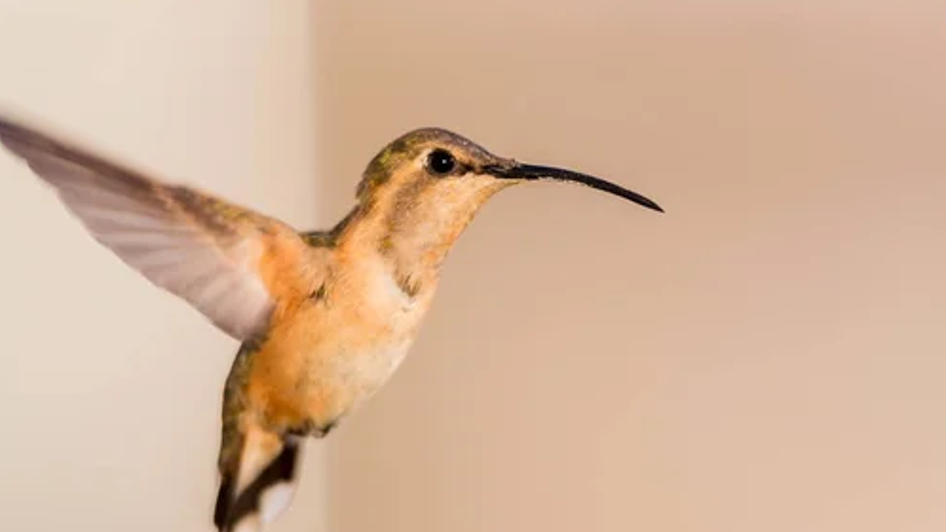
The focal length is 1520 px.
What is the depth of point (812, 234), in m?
0.17
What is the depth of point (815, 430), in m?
0.17
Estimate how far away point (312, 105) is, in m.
0.20
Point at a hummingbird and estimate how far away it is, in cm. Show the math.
Pixel: (289, 284)
Edges: (95, 238), (660, 209)
Size in pixels = sqrt((660 - 95)^2 + (238 - 209)^2) = 566 px
Real size: about 6.5 cm
Distance = focal length * real size / size in pixels = 1520 * 6.5 / 566 = 17.5 cm
